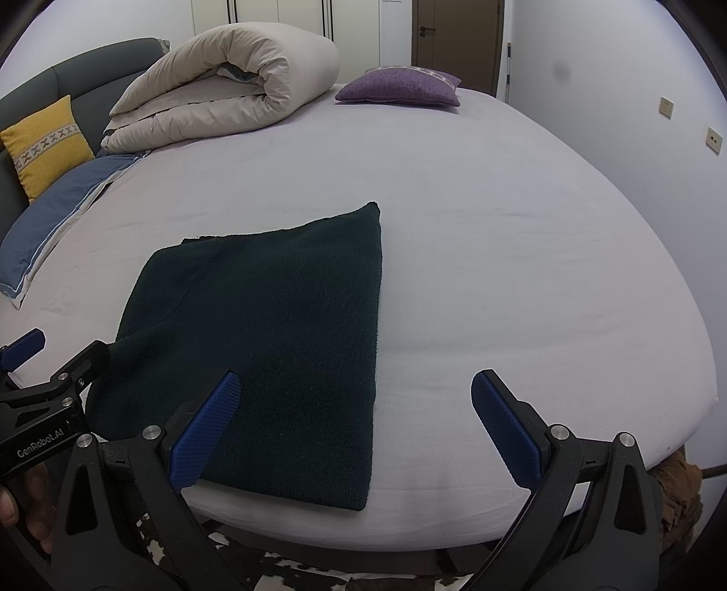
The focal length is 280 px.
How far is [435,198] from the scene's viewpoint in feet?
0.923

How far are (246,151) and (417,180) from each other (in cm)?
32.7

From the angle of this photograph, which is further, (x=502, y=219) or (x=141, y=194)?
(x=141, y=194)

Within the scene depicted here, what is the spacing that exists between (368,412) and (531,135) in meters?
0.680

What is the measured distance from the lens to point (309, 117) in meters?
0.568

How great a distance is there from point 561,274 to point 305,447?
0.243 metres

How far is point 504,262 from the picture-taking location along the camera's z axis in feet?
0.693

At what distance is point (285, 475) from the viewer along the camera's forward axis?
106mm

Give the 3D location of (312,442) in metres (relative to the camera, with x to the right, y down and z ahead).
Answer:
(-0.020, 0.069, 0.118)

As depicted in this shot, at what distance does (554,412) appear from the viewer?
127mm

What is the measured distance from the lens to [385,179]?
31.3cm

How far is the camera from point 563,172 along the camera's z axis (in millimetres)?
343

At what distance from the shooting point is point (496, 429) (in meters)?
0.079

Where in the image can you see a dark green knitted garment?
(281, 328)

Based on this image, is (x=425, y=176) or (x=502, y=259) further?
(x=425, y=176)

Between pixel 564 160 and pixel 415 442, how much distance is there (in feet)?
1.857

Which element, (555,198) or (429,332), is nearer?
(429,332)

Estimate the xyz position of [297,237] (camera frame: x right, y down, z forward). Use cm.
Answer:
(-4.7, -4.7, 22.2)
